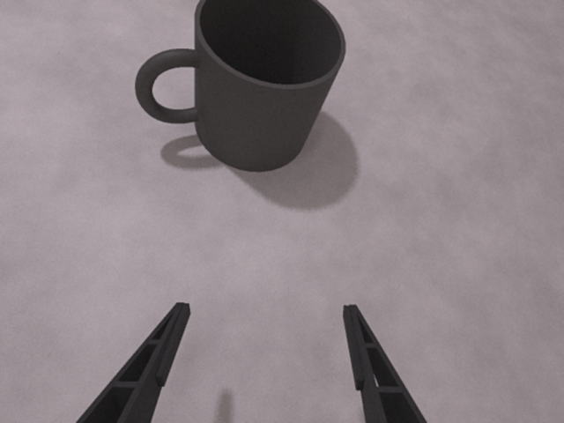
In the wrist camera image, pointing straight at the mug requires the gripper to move up.
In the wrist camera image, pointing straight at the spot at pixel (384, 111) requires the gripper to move up.
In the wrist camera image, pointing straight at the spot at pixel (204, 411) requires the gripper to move down.
